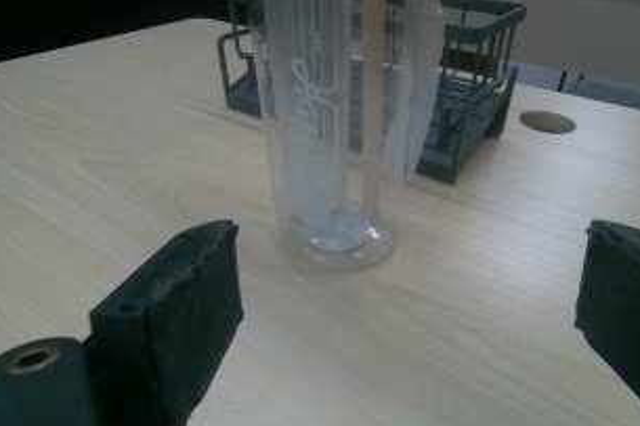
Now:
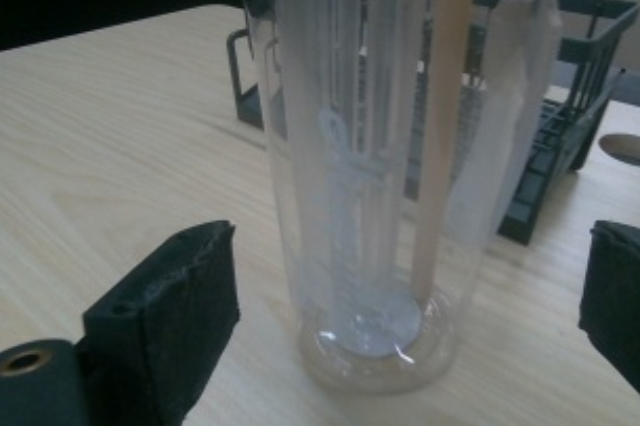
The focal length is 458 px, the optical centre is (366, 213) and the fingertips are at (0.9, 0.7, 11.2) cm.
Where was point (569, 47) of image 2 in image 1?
[461, 32]
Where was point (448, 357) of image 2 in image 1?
[389, 251]
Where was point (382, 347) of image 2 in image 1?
[343, 245]
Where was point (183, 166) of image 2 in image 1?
[185, 141]
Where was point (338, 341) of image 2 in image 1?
[311, 243]
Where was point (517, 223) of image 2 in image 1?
[442, 168]
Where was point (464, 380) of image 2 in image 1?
[401, 263]
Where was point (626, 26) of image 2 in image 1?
[516, 21]
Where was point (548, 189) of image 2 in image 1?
[466, 144]
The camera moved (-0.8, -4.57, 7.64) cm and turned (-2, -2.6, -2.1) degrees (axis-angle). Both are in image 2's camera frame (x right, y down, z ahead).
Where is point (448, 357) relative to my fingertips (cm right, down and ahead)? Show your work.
Match in image 1: (389, 251)
Lens distortion: small
Corrected for the turn = (389, 251) rotated by (2, 2.6, 2.1) degrees = (409, 236)
Disparity in y = 236 − 357 = -121 px
Pixels from centre = 236 − 213 = 23 px
Depth = (focal length × move down − pixels from centre × move ahead) / disparity = (458 × (-4.57) − 23 × 7.64) / (-121) = (-2093.06 − 175.72) / (-121) = -2268.78 / (-121) = 18.8 cm
Right of the camera = (x − centre x) × depth / focal length = (448 − 366) × 18.8 / 458 = 3.4 cm
Down from the camera = (y − centre y) × depth / focal length = (357 − 213) × 18.8 / 458 = 5.9 cm
From the fingertips = (right, down, depth) − fingertips = (3.4, 5.9, 18.8) − (0.9, 0.7, 11.2) = (2.5, 5.2, 7.6) cm
Between the fingers? no
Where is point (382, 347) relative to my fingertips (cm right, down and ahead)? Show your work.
Match in image 1: (343, 245)
Lens distortion: small
Corrected for the turn = (343, 245) rotated by (2, 2.6, 2.1) degrees = (363, 228)
Disparity in y = 228 − 347 = -119 px
Pixels from centre = 228 − 213 = 15 px
Depth = (focal length × move down − pixels from centre × move ahead) / disparity = (458 × (-4.57) − 15 × 7.64) / (-119) = (-2093.06 − 114.6) / (-119) = -2207.66 / (-119) = 18.6 cm
Right of the camera = (x − centre x) × depth / focal length = (382 − 366) × 18.6 / 458 = 0.6 cm
Down from the camera = (y − centre y) × depth / focal length = (347 − 213) × 18.6 / 458 = 5.4 cm
From the fingertips = (right, down, depth) − fingertips = (0.6, 5.4, 18.6) − (0.9, 0.7, 11.2) = (-0.3, 4.7, 7.4) cm
Between the fingers? no
